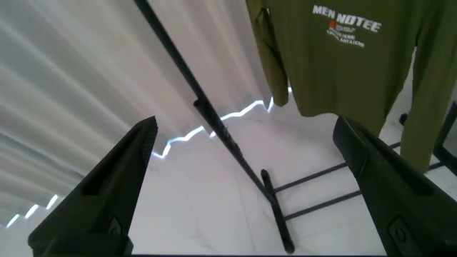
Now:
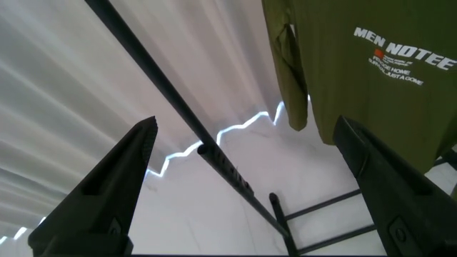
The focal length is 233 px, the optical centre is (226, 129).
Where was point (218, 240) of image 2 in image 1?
[214, 211]
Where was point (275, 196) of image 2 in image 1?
[266, 172]
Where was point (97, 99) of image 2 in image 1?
[108, 82]
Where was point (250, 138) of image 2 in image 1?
[246, 124]
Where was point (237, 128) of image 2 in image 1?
[235, 116]
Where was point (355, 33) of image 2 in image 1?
[314, 11]
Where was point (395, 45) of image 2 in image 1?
[342, 15]
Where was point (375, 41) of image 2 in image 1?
[328, 15]
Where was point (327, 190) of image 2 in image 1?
[313, 166]
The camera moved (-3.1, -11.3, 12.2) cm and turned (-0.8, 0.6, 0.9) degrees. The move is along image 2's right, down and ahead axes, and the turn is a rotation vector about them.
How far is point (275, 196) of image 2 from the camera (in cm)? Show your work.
Same point in image 1: (266, 172)
Lens distortion: small
Without the rotation = (266, 172) rotated by (0.8, -0.6, -0.9) degrees = (264, 168)
Disparity in y = 168 - 196 = -28 px
Pixels from centre = 168 - 129 = 39 px
Depth = (focal length × move down - pixels from centre × move ahead) / disparity = (233 × (-11.3) - 39 × 12.2) / (-28) = (-2632.9 - 475.8) / (-28) = -3108.7 / (-28) = 111.0 cm
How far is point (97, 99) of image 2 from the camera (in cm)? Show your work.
Same point in image 1: (108, 82)
Lens distortion: small
Without the rotation = (108, 82) rotated by (0.8, -0.6, -0.9) degrees = (104, 80)
Disparity in y = 80 - 99 = -19 px
Pixels from centre = 80 - 129 = -49 px
Depth = (focal length × move down - pixels from centre × move ahead) / disparity = (233 × (-11.3) - (-49) × 12.2) / (-19) = (-2632.9 - (-597.8)) / (-19) = -2035.1 / (-19) = 107.1 cm
